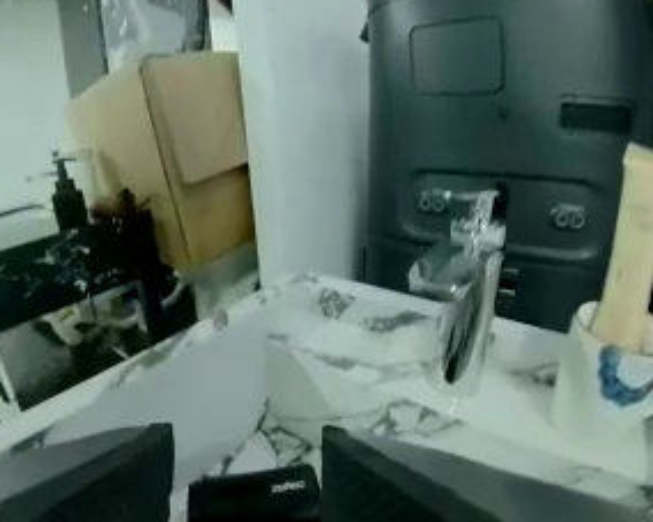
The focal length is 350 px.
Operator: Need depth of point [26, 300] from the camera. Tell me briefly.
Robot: The depth is 49.2 centimetres.
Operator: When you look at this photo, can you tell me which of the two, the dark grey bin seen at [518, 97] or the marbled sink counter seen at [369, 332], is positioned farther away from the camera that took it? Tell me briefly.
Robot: The dark grey bin is the farther one.
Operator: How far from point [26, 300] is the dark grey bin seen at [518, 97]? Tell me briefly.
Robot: Approximately 92.7 centimetres.
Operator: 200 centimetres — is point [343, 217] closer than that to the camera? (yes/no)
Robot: yes
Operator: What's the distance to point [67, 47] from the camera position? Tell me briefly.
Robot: Around 117.3 centimetres.
